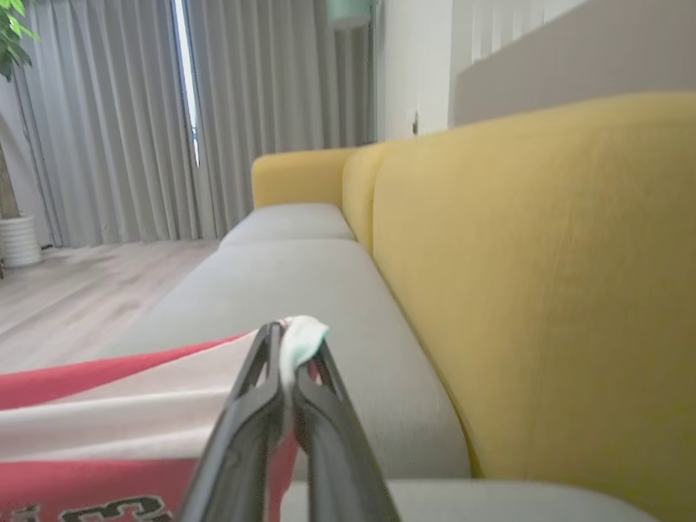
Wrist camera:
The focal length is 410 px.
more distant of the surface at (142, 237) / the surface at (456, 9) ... surface at (142, 237)
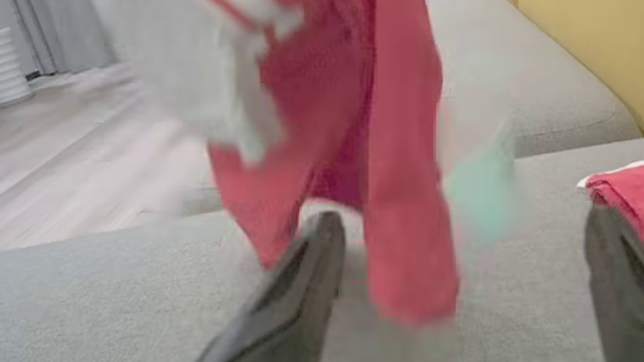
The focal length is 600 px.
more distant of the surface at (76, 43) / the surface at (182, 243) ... surface at (76, 43)
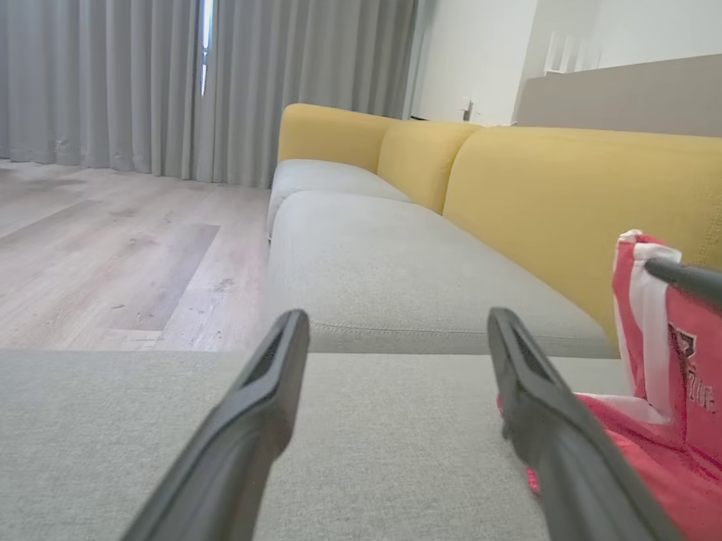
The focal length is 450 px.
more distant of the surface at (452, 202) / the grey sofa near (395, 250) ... surface at (452, 202)
